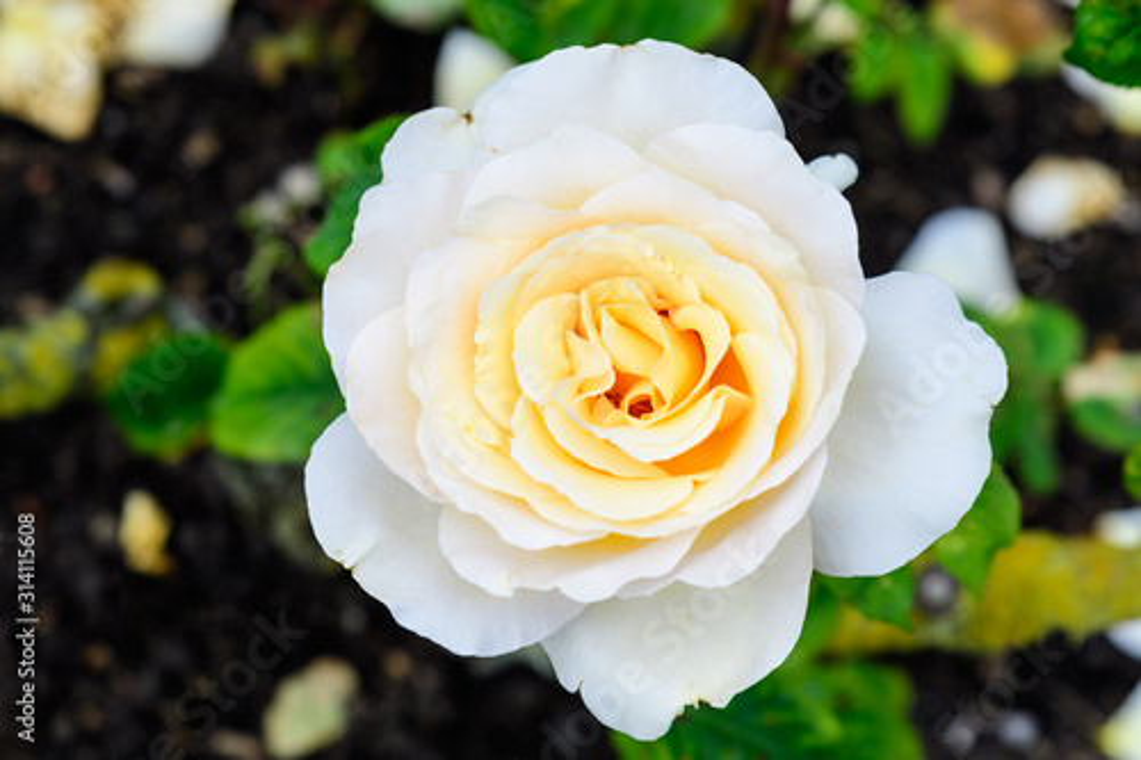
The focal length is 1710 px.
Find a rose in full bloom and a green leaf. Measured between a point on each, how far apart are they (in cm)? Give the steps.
Rose in full bloom: pixel (635, 384), depth ≈ 25.1 cm
Green leaf: pixel (345, 186), depth ≈ 30.5 cm
Offset in the image plane ≈ 6.1 cm
Depth offset = 30.5 - 25.1 = 5.4 cm
Total distance = √(offset in the image plane² + depth offset²) = √(6.1² + 5.4²) = 8.1 cm
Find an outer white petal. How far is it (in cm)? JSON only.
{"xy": [624, 94], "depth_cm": 24.7}
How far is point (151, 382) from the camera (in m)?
0.397
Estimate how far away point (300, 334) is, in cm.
35.3
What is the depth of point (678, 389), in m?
0.247
